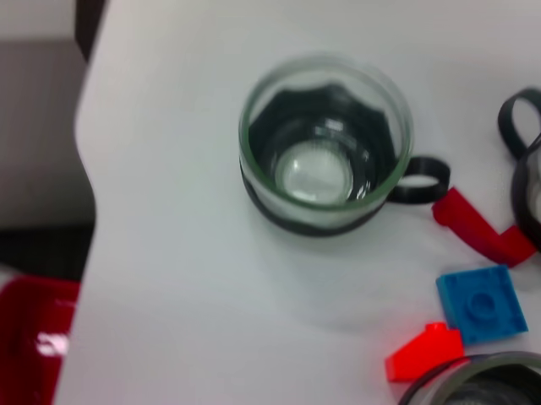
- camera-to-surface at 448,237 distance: 10.2in
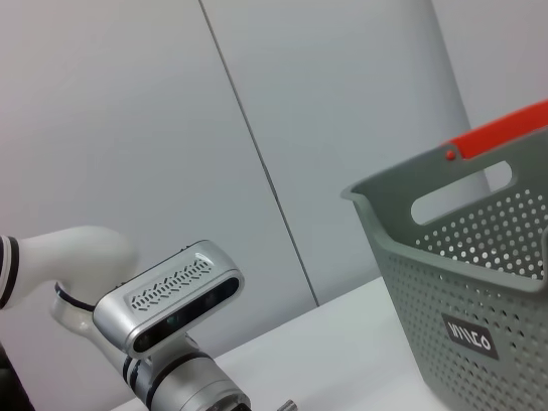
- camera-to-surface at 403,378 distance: 23.0in
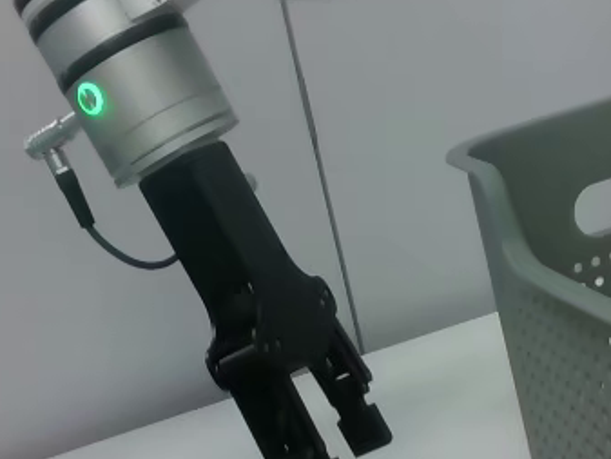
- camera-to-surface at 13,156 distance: 30.3in
